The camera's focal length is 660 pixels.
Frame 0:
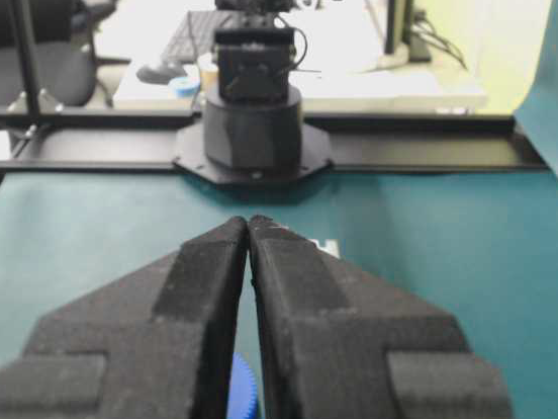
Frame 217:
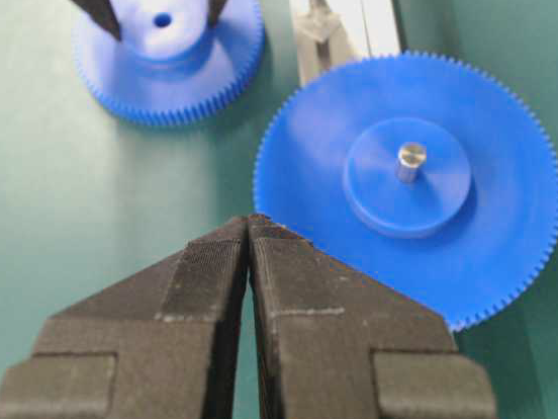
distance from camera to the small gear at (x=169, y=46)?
About 38.8 cm

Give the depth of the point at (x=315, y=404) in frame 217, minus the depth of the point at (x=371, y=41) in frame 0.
-132.6 cm

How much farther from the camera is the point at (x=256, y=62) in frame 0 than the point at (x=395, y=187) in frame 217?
35.8 cm

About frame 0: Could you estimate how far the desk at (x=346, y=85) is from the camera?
About 115.7 cm

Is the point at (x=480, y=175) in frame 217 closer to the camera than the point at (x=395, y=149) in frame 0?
Yes

